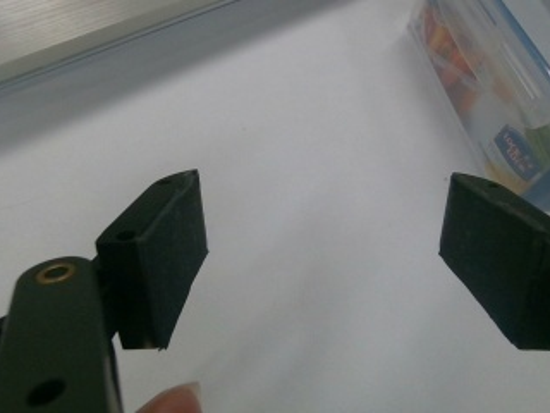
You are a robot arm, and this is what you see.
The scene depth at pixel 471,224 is 9.3 centimeters.
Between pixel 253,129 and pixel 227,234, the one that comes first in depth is pixel 227,234.
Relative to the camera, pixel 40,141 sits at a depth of 20.0 centimeters.
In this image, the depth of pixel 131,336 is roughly 8.0 centimeters.
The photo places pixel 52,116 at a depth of 20.9 centimeters.
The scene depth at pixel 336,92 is 24.4 centimeters.
